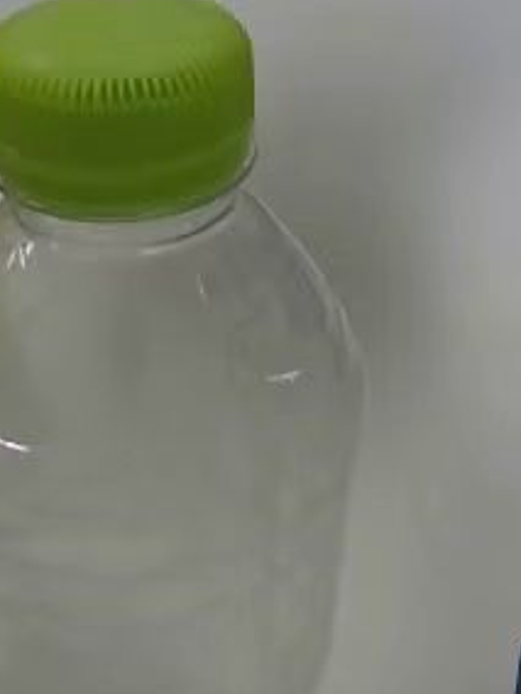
the lime-green cap at pixel (x=113, y=101) range from camera: 98 mm
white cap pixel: not found
distance from camera to point (x=338, y=580): 299 mm
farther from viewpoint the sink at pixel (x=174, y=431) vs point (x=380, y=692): no sink visible
